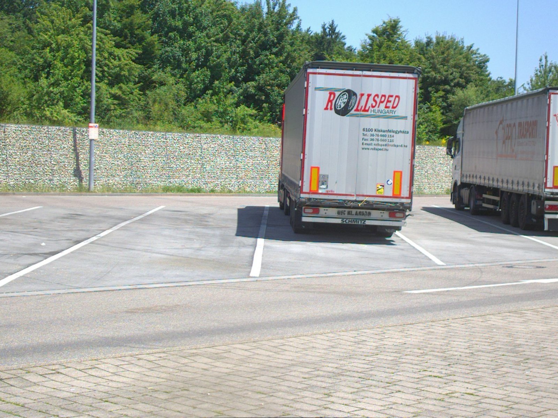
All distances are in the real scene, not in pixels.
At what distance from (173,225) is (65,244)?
658 centimetres

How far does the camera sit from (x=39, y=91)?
50209 mm

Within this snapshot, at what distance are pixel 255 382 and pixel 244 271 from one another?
1163 centimetres

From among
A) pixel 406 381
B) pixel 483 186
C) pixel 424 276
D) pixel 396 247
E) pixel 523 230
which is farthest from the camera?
pixel 483 186

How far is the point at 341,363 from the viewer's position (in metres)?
9.18

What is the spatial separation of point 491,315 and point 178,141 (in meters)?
39.6

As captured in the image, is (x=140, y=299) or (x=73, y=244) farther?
(x=73, y=244)

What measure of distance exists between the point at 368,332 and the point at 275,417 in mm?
3674

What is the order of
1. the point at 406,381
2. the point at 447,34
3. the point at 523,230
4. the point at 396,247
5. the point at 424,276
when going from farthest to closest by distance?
the point at 447,34
the point at 523,230
the point at 396,247
the point at 424,276
the point at 406,381

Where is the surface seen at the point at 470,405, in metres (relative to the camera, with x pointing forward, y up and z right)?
(7.68, -1.25, 1.23)

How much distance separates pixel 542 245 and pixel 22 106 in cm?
2671

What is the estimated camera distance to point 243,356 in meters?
9.29

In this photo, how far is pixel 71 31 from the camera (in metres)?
52.5

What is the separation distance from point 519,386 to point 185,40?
4979cm

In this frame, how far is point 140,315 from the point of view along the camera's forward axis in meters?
13.3

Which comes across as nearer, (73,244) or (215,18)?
(73,244)

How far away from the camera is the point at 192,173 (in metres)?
52.3

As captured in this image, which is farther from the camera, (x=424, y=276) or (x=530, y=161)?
(x=530, y=161)

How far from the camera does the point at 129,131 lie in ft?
165

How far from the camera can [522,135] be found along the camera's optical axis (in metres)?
36.5

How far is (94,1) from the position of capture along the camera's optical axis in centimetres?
5602

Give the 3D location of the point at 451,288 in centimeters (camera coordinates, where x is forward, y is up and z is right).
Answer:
(1723, -114, 249)

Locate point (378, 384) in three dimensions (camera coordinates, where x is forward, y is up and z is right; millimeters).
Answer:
(8260, -1205, 689)
